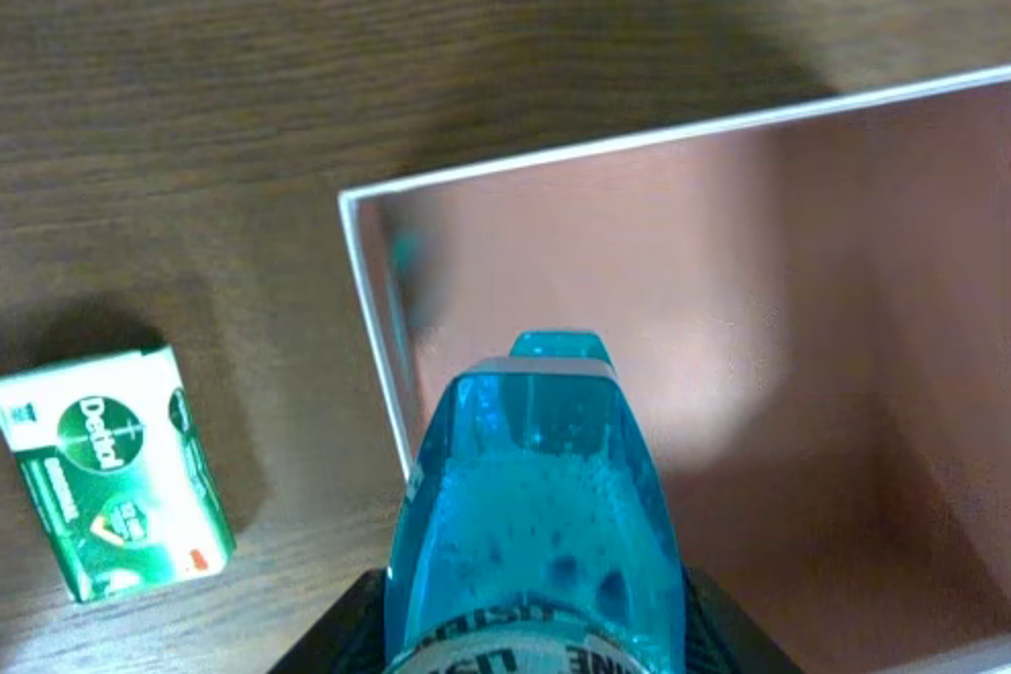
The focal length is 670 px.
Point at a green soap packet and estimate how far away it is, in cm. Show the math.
Location: (92, 415)
Edge pixels: (75, 361), (148, 587)
Span in the image = √((148 − 75)² + (587 − 361)²) = 237 px
Actual span ≈ 8.6 cm
Depth = focal length × actual span / span in the image = 670 × 8.6 / 237 = 24.3 cm
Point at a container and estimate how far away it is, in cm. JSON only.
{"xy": [805, 254], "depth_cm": 27.5}
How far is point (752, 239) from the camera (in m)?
0.271
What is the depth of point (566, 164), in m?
0.256
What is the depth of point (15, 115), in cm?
22.7
